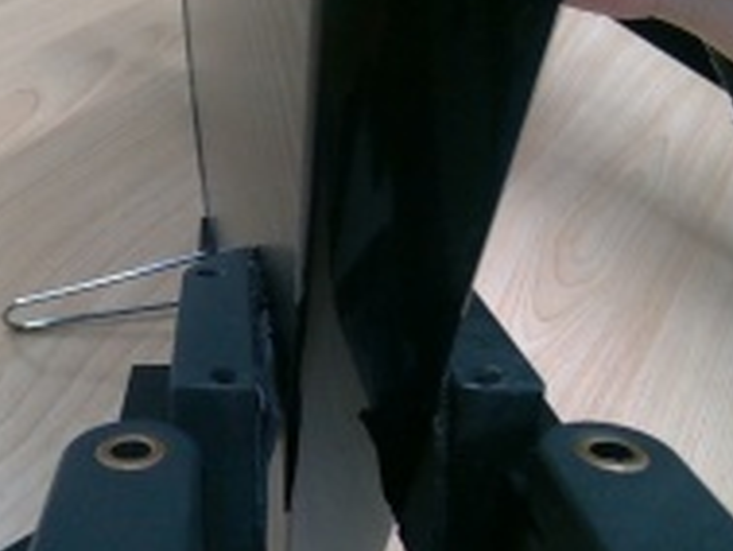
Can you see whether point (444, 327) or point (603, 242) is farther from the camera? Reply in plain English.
Point (603, 242) is further away.
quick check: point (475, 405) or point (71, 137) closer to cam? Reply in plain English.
Point (475, 405) is closer to the camera.
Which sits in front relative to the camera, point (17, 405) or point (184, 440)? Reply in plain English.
Looks like point (184, 440).
